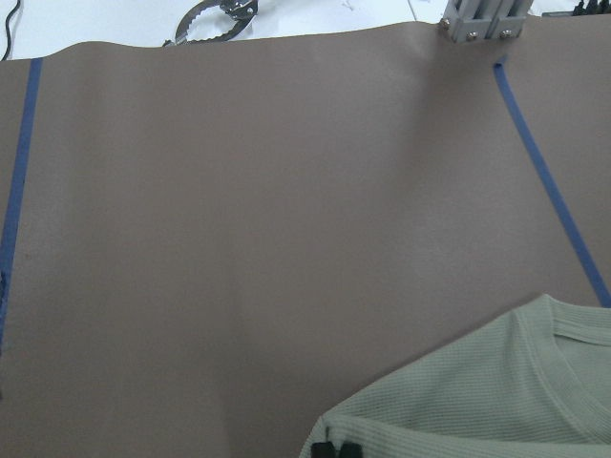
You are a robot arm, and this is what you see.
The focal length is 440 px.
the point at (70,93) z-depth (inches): 14
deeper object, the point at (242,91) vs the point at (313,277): point at (242,91)
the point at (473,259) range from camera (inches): 12
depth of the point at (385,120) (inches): 14
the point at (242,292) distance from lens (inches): 12
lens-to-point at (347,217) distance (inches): 13
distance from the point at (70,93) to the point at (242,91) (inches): 6
